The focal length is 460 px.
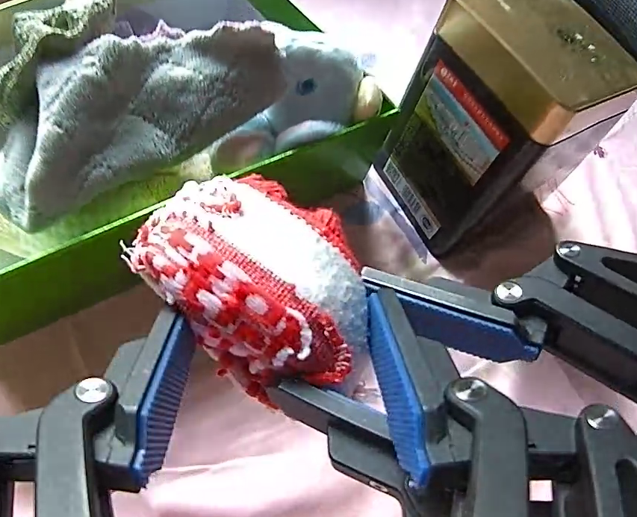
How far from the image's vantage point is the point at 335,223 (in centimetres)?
12.4

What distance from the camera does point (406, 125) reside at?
0.884 ft

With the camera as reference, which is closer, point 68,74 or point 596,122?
point 68,74

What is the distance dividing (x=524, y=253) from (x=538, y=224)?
0.116ft

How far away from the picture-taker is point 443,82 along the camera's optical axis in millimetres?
228

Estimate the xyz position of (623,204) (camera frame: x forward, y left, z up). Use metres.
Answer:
(0.374, -0.300, 0.041)

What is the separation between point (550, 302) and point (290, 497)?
161mm

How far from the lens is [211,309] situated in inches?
4.03

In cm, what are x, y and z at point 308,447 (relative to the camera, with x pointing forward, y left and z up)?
(22.3, 0.4, -9.8)

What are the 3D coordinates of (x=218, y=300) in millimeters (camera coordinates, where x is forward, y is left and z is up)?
(102, 23, -10)

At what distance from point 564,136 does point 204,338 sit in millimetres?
190

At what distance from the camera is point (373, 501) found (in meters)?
0.215

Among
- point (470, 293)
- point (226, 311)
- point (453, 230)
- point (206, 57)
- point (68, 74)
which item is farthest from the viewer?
point (453, 230)

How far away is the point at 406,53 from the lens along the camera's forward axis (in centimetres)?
38.9

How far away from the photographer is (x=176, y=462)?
0.204 m

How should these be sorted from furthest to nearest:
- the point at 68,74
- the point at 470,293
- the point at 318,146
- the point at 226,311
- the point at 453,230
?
the point at 453,230, the point at 318,146, the point at 68,74, the point at 470,293, the point at 226,311

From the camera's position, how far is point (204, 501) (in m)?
0.197

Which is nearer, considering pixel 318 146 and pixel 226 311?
pixel 226 311

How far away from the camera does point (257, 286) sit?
103mm

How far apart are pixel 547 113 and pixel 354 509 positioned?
0.212 meters

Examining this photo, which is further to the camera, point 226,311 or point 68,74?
point 68,74

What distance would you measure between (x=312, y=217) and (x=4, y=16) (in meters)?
0.274
